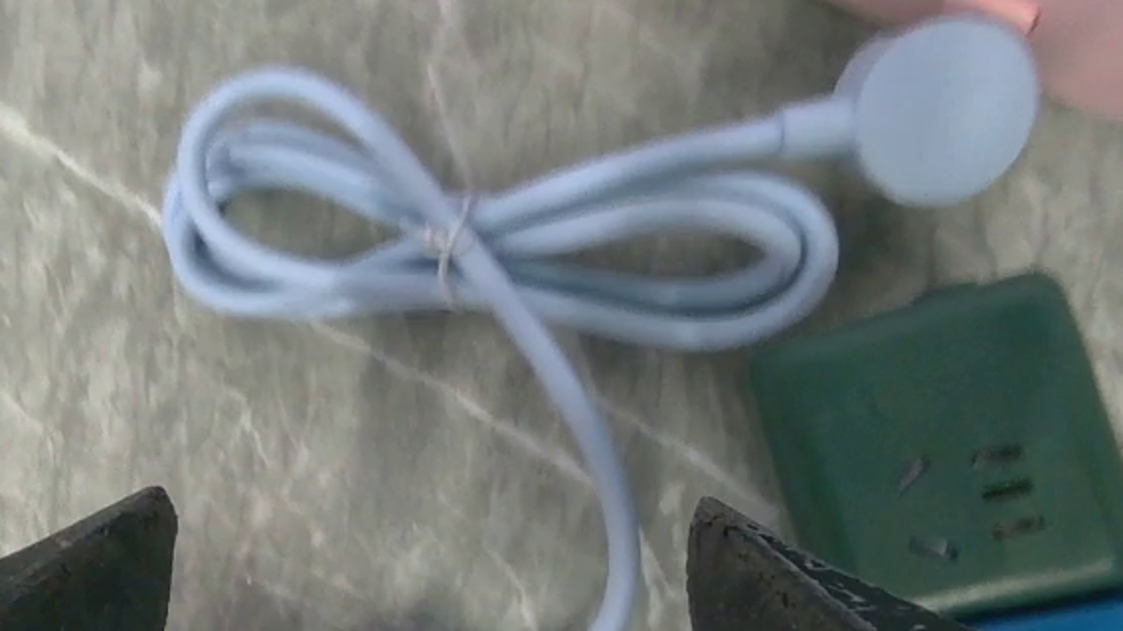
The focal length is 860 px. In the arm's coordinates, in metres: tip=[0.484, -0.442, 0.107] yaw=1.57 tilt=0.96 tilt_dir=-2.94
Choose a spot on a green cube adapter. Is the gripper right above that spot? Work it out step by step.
Green cube adapter: pixel (948, 465)
Where the gripper would land: (530, 486)
Gap right in the image ≈ 0.088 m
Gap up in the image ≈ 0.008 m
Image right, in the arm's axes = (cos(yaw), sin(yaw)) = (cos(1.57), sin(1.57)) = (0.001, 1.000)
Image up, in the arm's axes = (-sin(yaw), cos(yaw)) = (-1.000, 0.001)
Move = gap right × image right + gap up × image up = 0.088 × (0.001, 1.000) + 0.008 × (-1.000, 0.001) = (-0.008, 0.088) m
Target = tip + move = (0.484, -0.442) + (-0.008, 0.088) = (0.476, -0.354) m
Length of the move = √((-0.008)² + 0.088²) = 0.088 m
Lined up (within 0.02 m)? 0.088 ≥ 0.02, so no
